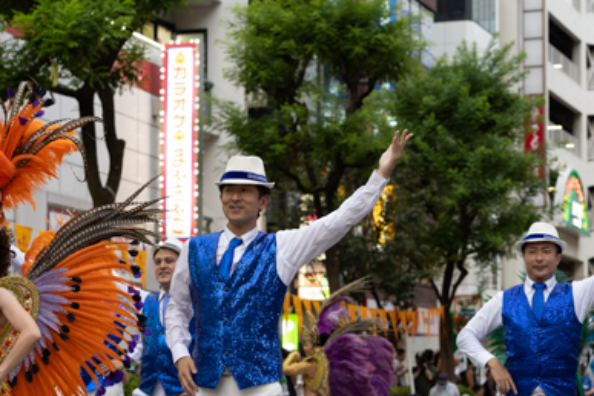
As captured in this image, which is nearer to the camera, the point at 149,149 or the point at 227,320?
the point at 227,320

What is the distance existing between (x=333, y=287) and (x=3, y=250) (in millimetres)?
19378

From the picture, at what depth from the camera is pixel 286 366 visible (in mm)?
13510

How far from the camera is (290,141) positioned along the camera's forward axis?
2580cm

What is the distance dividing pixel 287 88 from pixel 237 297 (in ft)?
65.9

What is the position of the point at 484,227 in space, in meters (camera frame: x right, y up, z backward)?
(4.62, -0.73, -30.84)

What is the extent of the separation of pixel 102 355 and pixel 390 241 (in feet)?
80.0

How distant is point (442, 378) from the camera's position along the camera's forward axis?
22510 mm

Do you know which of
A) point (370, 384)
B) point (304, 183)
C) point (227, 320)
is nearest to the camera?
point (227, 320)

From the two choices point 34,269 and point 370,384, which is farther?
point 370,384

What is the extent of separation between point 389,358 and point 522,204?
58.0 ft

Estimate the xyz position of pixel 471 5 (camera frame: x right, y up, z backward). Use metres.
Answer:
(6.80, 7.49, -48.86)

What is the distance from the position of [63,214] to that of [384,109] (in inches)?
440

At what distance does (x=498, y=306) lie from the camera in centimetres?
732

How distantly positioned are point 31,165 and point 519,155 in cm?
2471

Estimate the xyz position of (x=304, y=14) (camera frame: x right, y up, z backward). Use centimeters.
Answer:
(16, 362, -2507)

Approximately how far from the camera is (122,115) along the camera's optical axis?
90.3ft

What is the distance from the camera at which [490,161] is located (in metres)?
30.1

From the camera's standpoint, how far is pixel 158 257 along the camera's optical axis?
8677 millimetres

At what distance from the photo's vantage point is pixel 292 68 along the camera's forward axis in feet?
83.9

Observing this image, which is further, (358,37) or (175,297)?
(358,37)

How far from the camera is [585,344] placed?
40.9 ft

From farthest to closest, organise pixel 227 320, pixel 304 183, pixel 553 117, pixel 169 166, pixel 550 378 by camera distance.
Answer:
pixel 553 117
pixel 304 183
pixel 169 166
pixel 550 378
pixel 227 320
